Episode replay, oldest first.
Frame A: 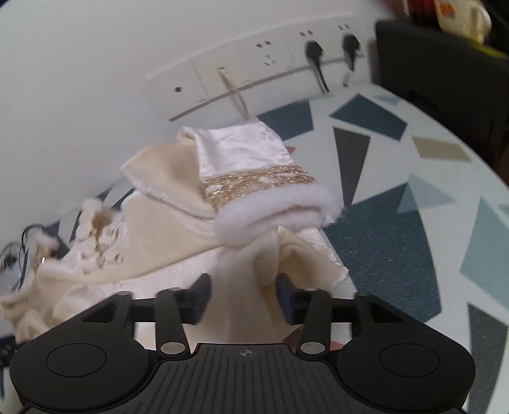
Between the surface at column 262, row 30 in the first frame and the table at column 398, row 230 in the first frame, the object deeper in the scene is the surface at column 262, row 30 in the first frame.
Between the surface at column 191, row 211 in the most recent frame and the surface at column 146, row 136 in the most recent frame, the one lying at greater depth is the surface at column 146, row 136 in the most recent frame.
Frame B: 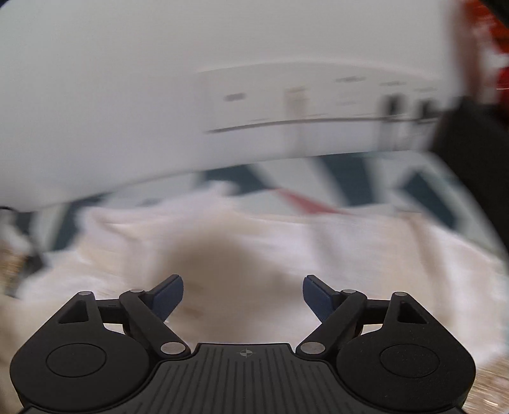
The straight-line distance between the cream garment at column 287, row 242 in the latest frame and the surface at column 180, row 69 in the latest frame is 0.26 m.
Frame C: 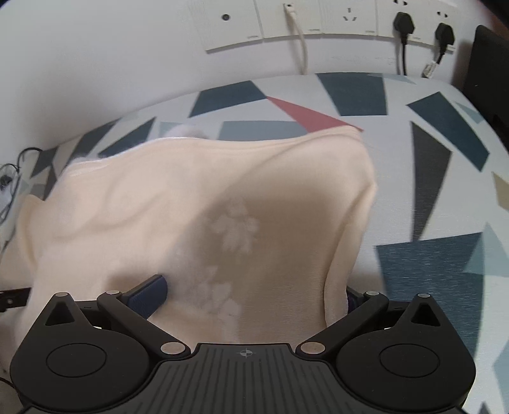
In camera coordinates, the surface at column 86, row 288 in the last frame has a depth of 0.14 m.
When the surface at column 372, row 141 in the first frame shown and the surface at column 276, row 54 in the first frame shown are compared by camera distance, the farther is the surface at column 276, row 54 in the first frame shown.
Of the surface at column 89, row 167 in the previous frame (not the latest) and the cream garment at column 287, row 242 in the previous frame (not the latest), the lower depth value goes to the cream garment at column 287, row 242 in the previous frame (not the latest).
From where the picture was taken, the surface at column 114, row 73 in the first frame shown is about 0.32 m away.
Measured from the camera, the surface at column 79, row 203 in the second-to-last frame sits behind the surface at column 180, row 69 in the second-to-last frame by 0.13 m.
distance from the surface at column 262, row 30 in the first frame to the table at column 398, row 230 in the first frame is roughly 0.38 m
